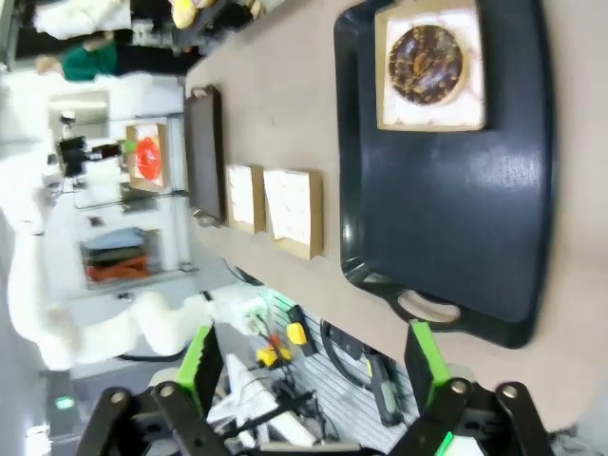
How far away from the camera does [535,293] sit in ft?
0.93

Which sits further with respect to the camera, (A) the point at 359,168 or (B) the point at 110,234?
(B) the point at 110,234

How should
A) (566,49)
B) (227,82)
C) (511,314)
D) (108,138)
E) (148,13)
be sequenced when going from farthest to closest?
(108,138) > (148,13) > (227,82) > (511,314) > (566,49)

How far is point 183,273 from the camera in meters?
4.17

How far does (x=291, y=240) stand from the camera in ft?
2.01

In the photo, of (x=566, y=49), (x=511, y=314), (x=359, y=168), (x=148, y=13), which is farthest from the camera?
(x=148, y=13)

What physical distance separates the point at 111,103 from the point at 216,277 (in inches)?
94.85

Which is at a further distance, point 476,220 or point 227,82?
point 227,82

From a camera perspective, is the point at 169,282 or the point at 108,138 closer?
the point at 108,138

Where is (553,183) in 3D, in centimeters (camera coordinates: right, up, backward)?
(21.6, 4.6, -24.8)

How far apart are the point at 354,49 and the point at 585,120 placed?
30.9cm

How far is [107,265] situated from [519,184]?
4.16 m

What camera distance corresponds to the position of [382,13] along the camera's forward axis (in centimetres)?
32.9

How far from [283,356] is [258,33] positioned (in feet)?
2.95

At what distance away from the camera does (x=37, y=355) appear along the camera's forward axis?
3.14 meters

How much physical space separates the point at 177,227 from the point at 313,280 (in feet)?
12.72

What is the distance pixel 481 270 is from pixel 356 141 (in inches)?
9.11

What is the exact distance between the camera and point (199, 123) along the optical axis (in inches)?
36.74

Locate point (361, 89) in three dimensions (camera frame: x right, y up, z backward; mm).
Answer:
(71, 195, -429)

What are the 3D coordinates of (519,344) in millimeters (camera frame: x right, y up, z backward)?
(207, -107, -284)

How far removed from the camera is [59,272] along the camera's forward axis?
3.29m

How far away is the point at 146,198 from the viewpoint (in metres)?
3.85

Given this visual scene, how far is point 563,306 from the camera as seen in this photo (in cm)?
26.3
